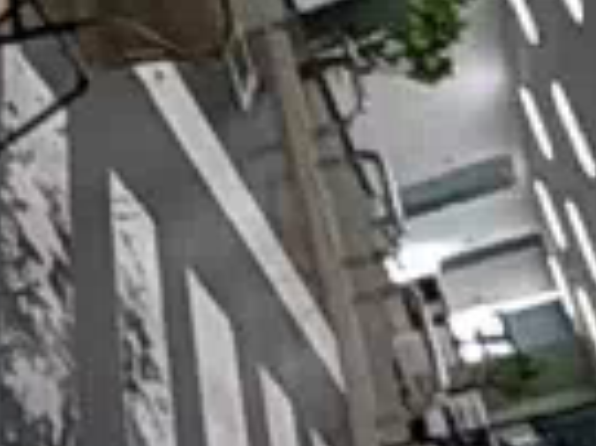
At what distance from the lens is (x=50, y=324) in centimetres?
255.2

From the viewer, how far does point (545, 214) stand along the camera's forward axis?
1013.4 cm

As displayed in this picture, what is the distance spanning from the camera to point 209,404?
370.7 cm

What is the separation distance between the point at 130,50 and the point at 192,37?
0.16 m

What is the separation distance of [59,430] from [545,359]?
8579 mm

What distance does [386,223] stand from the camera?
33.249 feet

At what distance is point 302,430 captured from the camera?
5214 millimetres

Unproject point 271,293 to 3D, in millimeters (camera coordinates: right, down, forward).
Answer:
(-171, 418, 5610)

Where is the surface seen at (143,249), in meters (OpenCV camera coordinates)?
(-0.580, 0.101, 3.524)

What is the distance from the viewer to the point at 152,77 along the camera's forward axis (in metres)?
4.55

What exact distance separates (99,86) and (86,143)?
435 millimetres

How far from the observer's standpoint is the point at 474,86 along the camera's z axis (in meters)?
9.92

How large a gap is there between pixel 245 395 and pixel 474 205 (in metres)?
6.32

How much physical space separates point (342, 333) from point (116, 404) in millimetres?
4686

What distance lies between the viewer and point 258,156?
670.4cm

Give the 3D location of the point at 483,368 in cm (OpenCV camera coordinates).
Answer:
(192.9, 156.2, 1036.3)

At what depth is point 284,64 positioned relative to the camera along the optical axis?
8.91m
